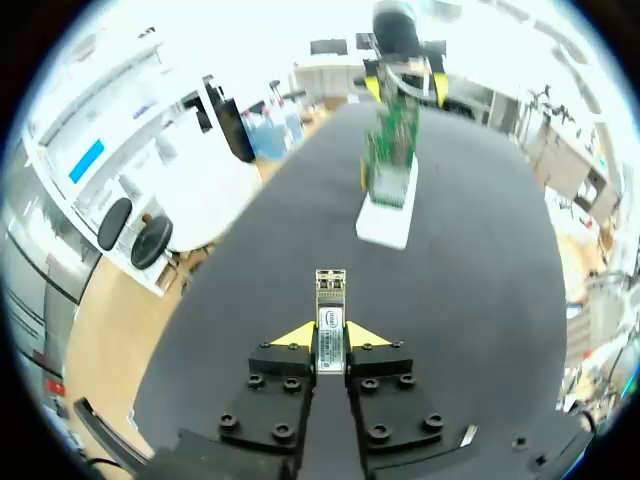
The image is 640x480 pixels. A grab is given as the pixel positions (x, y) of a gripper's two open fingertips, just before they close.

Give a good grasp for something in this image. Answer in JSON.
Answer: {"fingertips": [[355, 150], [423, 158]]}

